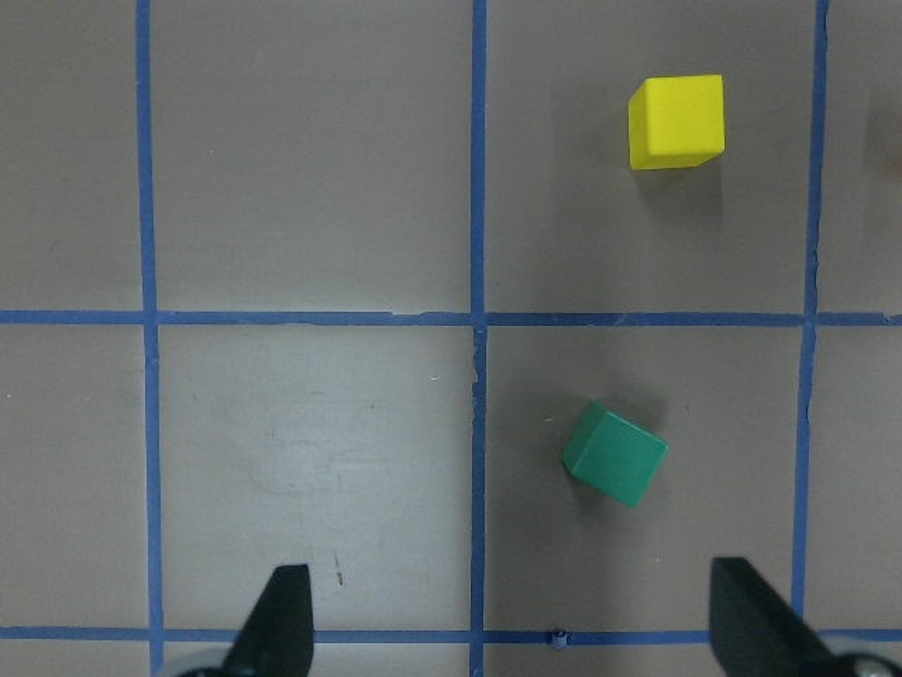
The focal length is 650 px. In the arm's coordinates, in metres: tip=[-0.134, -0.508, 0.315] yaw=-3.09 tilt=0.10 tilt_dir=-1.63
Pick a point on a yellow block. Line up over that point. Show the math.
Yellow block: at (674, 112)
Where the gripper would land: (471, 413)
Error right in the image: about 0.132 m
Error up in the image: about 0.197 m
Image right, in the arm's axes = (cos(yaw), sin(yaw)) = (cos(-3.09), sin(-3.09)) = (-0.999, -0.052)
Image up, in the arm's axes = (-sin(yaw), cos(yaw)) = (0.052, -0.999)
Move = error right * image right + error up * image up = 0.132 * (-0.999, -0.052) + 0.197 * (0.052, -0.999) = (-0.122, -0.204) m
Target = tip + move = (-0.134, -0.508) + (-0.122, -0.204) = (-0.256, -0.712) m
Distance to move = sqrt((-0.122)^2 + (-0.204)^2) = 0.238 m
Lined up to begin with (within 0.02 m)? 0.238 >= 0.02, so no
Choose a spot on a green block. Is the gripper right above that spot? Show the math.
Green block: at (612, 454)
Where the gripper would land: (471, 413)
Error right in the image: about 0.090 m
Error up in the image: about -0.023 m
Image right, in the arm's axes = (cos(yaw), sin(yaw)) = (cos(-3.09), sin(-3.09)) = (-0.999, -0.052)
Image up, in the arm's axes = (-sin(yaw), cos(yaw)) = (0.052, -0.999)
Move = error right * image right + error up * image up = 0.090 * (-0.999, -0.052) + (-0.023) * (0.052, -0.999) = (-0.091, 0.018) m
Target = tip + move = (-0.134, -0.508) + (-0.091, 0.018) = (-0.225, -0.490) m
Distance to move = sqrt((-0.091)^2 + 0.018^2) = 0.093 m
Lined up (within 0.02 m)? 0.093 >= 0.02, so no
